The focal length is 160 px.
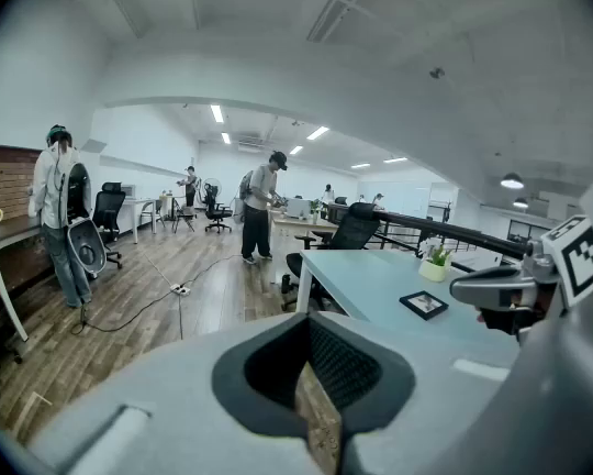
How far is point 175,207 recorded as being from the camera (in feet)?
12.61

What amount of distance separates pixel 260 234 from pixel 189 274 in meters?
1.08

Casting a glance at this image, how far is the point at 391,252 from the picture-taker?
105.1cm

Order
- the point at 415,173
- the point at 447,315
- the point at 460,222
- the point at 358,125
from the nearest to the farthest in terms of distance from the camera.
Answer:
the point at 447,315 < the point at 358,125 < the point at 460,222 < the point at 415,173

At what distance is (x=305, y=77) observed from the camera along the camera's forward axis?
1586 millimetres

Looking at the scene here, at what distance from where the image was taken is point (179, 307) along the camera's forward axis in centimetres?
125.3

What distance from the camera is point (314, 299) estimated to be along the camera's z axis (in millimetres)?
1588

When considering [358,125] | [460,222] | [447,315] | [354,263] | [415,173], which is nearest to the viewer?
[447,315]

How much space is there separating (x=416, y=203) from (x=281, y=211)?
4.57m

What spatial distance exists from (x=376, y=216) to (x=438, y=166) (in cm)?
279.2

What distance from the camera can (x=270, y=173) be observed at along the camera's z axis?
2.17 meters

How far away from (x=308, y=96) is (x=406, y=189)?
4440 millimetres

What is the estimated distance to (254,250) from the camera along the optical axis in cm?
243.1

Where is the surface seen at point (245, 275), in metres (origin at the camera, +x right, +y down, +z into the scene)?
(-0.639, 0.474, 2.015)

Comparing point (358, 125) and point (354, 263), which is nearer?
point (354, 263)

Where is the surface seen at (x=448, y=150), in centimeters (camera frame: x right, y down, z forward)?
(307.8, -177.4, 234.4)

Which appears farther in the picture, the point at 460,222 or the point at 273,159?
the point at 460,222

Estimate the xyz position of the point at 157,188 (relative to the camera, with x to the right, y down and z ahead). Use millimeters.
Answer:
(-3157, -1072, 3079)

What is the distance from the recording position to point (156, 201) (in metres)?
3.01

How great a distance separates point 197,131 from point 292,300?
521.3 cm

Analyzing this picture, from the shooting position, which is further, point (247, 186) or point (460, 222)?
point (460, 222)

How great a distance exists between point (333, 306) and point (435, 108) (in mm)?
3556

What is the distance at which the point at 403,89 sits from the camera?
170.4 cm
